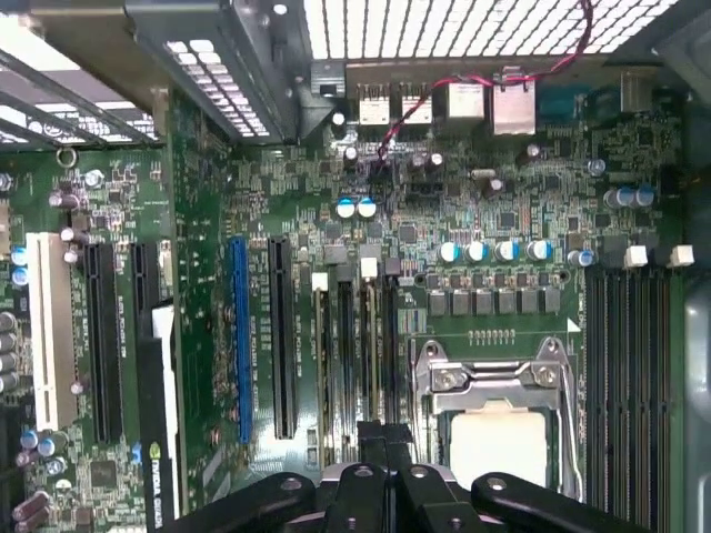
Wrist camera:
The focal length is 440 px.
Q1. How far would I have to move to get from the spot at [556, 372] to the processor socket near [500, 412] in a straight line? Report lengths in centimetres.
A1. 3.1 cm

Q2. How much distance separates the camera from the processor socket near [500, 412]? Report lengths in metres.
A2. 0.197 m

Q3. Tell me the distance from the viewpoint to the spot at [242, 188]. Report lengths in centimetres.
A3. 20.0 cm

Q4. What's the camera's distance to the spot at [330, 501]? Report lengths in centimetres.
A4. 10.4 cm

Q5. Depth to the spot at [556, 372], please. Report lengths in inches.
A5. 7.8 in

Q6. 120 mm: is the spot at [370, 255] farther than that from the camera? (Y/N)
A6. Y

